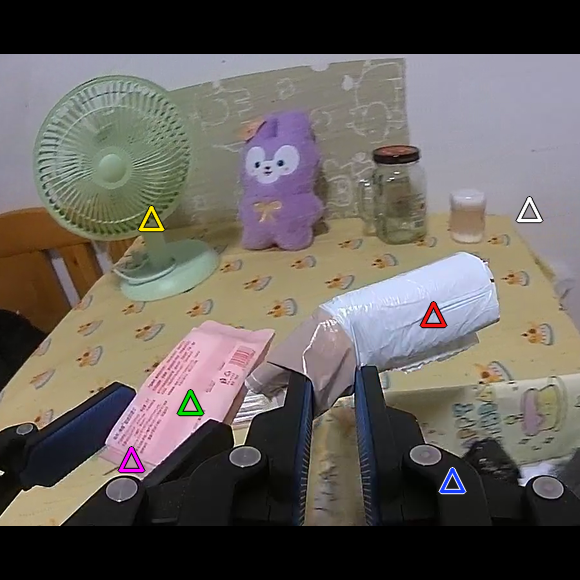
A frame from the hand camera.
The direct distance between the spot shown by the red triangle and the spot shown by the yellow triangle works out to 475 mm.
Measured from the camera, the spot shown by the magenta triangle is 126 mm away.
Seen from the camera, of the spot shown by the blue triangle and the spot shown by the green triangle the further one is the spot shown by the green triangle.
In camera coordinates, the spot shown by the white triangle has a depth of 639 mm.
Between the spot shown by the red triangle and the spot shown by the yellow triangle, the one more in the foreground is the spot shown by the red triangle.
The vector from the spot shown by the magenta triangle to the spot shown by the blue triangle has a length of 109 mm.
